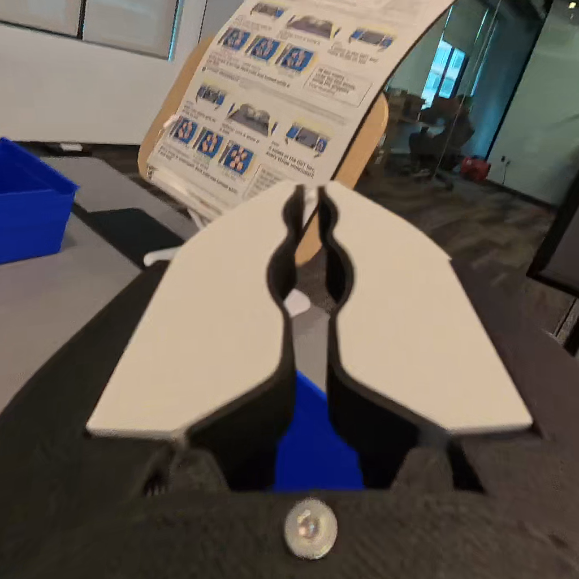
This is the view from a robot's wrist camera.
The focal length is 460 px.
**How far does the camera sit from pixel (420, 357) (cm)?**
About 7.7 cm.

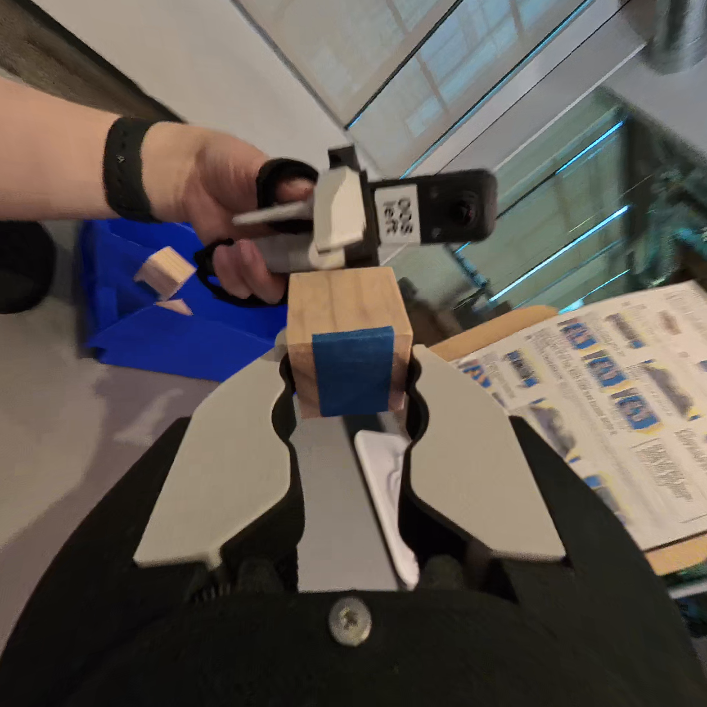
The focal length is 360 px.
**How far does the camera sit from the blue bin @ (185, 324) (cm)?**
About 30.8 cm.

